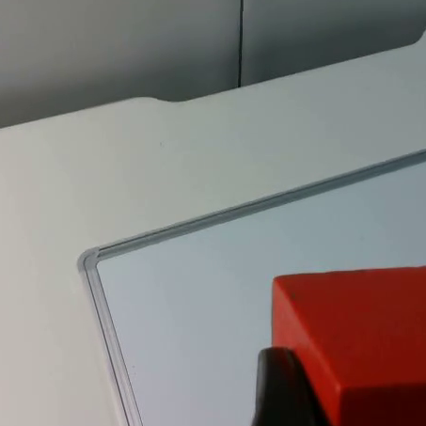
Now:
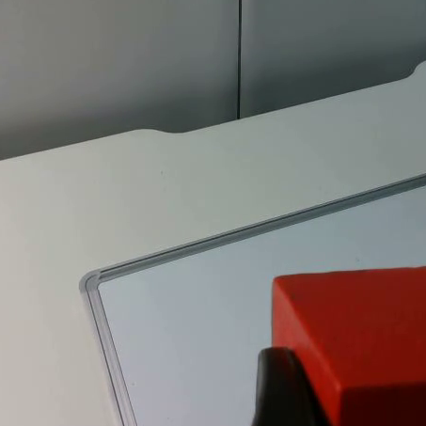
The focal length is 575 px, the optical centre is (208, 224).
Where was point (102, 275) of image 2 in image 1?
[100, 252]
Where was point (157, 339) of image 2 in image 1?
[157, 319]
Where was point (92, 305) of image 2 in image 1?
[91, 284]
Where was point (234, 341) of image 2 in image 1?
[235, 323]
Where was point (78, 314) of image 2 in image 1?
[77, 294]
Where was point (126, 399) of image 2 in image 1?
[126, 381]
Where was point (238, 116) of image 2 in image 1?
[239, 83]
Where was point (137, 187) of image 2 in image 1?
[136, 160]
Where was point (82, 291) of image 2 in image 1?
[80, 269]
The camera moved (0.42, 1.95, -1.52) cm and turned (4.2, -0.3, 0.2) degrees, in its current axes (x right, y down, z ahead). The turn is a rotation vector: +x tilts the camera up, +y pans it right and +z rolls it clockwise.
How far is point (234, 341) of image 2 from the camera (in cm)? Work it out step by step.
In image 1: (235, 323)
Lens distortion: small
Without the rotation = (235, 323) rotated by (-4.2, 0.3, -0.2) degrees = (239, 367)
Shift in y = 367 − 341 = 26 px
Pixels from centre = 367 − 224 = 143 px
Depth = (focal length × move down − pixels from centre × move ahead) / shift = (575 × 1.95 − 143 × (-1.52)) / 26 = (1121.25 − (-217.36)) / 26 = 1338.61 / 26 = 51.5 cm
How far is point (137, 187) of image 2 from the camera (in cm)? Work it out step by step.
In image 1: (136, 160)
Lens distortion: small
Without the rotation = (136, 160) rotated by (-4.2, 0.3, -0.2) degrees = (139, 203)
Shift in y = 203 − 187 = 16 px
Pixels from centre = 203 − 224 = -21 px
Depth = (focal length × move down − pixels from centre × move ahead) / shift = (575 × 1.95 − (-21) × (-1.52)) / 16 = (1121.25 − 31.92) / 16 = 1089.33 / 16 = 68.1 cm
